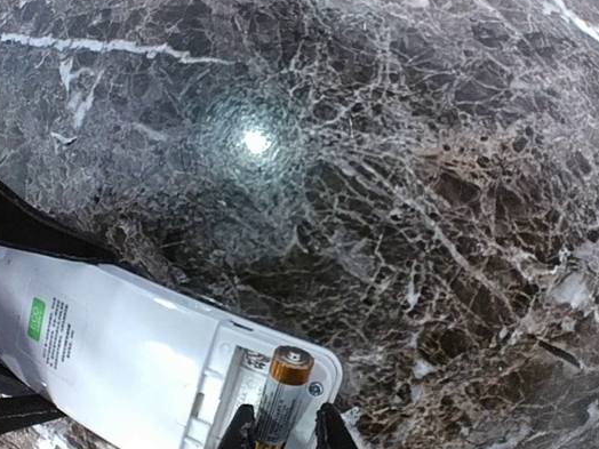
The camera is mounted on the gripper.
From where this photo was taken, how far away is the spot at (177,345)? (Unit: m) About 0.103 meters.
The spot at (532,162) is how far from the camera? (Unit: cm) 10.5 centimeters from the camera.
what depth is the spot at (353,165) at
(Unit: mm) The camera is 117 millimeters from the spot at (353,165).
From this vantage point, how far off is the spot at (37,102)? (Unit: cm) That's 15.4 centimeters.
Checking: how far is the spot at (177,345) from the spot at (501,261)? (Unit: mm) Estimated: 95 millimeters.
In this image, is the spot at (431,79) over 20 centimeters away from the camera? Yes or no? No
